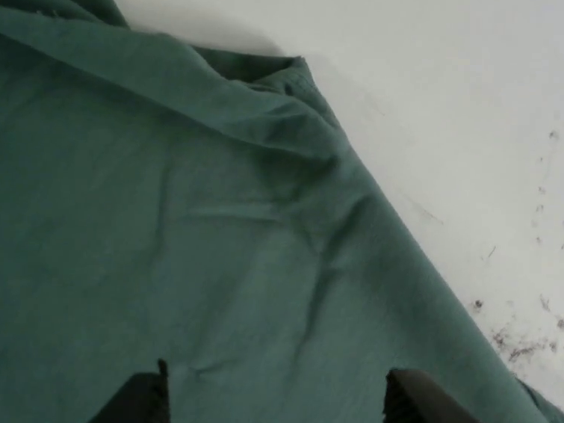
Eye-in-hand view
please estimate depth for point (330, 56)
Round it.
0.27 m
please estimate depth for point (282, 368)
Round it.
0.25 m
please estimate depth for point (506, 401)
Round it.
0.26 m
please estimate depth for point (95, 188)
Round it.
0.24 m
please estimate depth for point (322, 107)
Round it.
0.26 m
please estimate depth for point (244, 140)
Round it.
0.26 m
